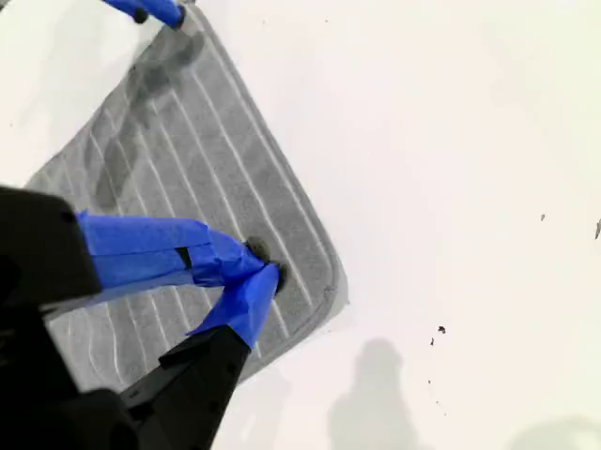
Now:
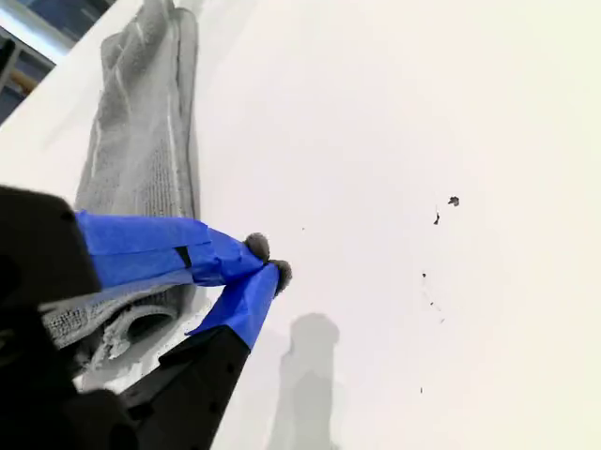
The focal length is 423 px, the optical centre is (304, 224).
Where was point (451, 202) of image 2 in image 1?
[439, 329]
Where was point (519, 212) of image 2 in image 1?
[484, 345]
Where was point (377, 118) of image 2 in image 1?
[375, 247]
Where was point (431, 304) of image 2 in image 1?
[434, 400]
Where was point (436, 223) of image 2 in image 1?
[431, 344]
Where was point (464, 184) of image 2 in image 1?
[447, 317]
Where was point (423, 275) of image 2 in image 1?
[427, 380]
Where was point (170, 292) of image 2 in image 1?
hidden
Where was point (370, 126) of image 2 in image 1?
[371, 252]
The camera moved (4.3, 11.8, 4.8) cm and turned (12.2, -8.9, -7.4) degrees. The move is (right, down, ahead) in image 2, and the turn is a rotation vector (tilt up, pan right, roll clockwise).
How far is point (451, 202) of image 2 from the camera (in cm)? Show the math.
In image 1: (439, 329)
Lens distortion: small
Corrected for the turn = (439, 329) rotated by (-12.2, 8.9, 7.4) degrees = (508, 467)
Parallax in y = 467 − 202 = 265 px
Pixels from centre = 467 − 224 = 243 px
Depth = (focal length × move down − pixels from centre × move ahead) / parallax = (423 × 11.8 − 243 × 4.8) / 265 = (4991.4 − 1166.4) / 265 = 3825 / 265 = 14.4 cm
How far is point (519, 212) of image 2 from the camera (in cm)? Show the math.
In image 1: (484, 345)
Lens distortion: small
Corrected for the turn = (484, 345) rotated by (-12.2, 8.9, 7.4) degrees = (564, 499)
Parallax in y = 499 − 212 = 287 px
Pixels from centre = 499 − 224 = 275 px
Depth = (focal length × move down − pixels from centre × move ahead) / parallax = (423 × 11.8 − 275 × 4.8) / 287 = (4991.4 − 1320) / 287 = 3671.4 / 287 = 12.8 cm
